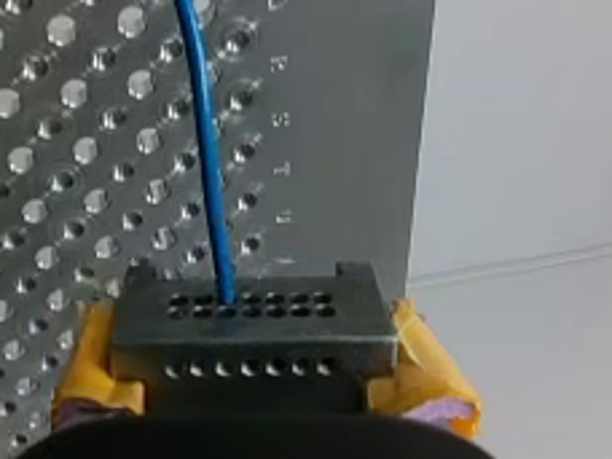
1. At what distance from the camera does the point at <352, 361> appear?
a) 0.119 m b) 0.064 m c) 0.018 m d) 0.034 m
a) 0.119 m
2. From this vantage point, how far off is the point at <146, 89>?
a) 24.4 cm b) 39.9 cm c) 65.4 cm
a) 24.4 cm
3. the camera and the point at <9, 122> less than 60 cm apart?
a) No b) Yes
b) Yes
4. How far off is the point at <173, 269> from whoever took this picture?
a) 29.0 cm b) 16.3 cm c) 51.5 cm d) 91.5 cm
a) 29.0 cm
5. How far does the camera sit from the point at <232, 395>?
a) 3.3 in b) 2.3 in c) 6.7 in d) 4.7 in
d) 4.7 in
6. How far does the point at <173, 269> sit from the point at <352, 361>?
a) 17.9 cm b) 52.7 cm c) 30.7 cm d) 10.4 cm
a) 17.9 cm
